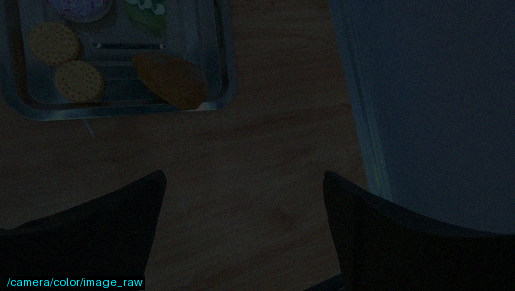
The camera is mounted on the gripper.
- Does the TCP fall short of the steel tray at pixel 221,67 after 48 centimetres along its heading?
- No
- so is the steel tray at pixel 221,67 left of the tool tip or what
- Yes
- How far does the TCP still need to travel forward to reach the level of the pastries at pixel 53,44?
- About 18.8 centimetres
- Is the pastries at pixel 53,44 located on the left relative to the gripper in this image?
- Yes
